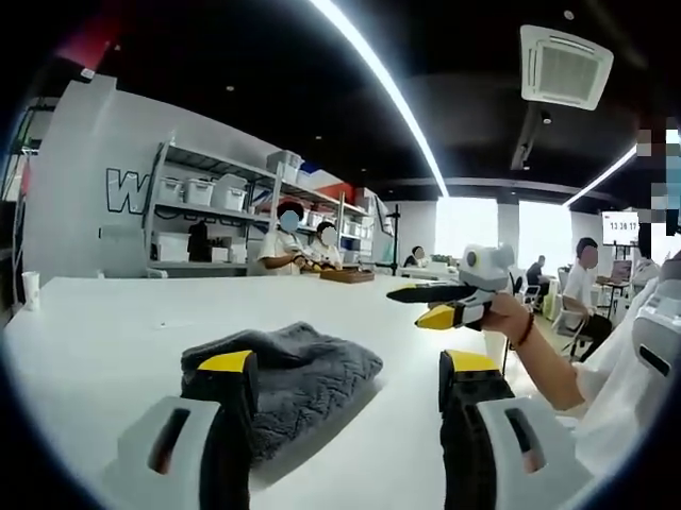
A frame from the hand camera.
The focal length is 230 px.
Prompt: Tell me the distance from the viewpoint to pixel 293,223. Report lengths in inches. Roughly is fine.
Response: 79 in.

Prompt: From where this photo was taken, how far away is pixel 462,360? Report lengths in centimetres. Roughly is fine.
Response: 9 cm.

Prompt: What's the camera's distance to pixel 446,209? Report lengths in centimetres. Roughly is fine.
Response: 501 cm.

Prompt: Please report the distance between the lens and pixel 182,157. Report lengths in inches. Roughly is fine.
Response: 71 in.

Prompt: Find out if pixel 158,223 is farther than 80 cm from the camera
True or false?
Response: True.

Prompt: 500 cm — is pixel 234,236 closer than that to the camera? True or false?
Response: True.

